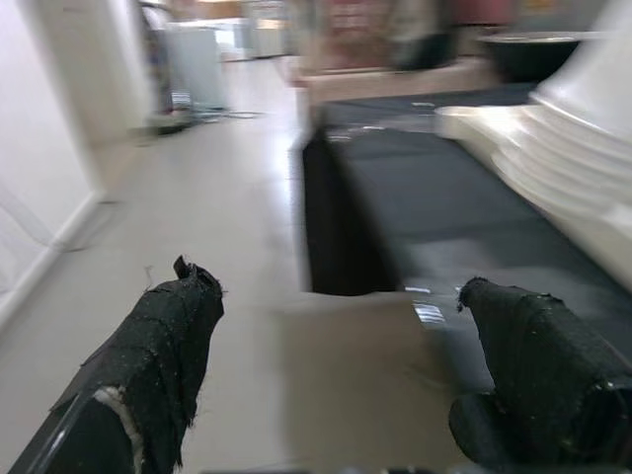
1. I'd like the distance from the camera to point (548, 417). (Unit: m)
Somewhere near 0.071 m.
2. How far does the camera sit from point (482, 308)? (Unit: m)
Roughly 0.099 m.
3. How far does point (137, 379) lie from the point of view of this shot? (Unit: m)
0.062 m from the camera.
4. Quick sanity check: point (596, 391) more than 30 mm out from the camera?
Yep
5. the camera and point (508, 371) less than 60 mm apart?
Nope
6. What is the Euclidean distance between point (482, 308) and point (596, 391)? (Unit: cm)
Close to 3.7 cm.
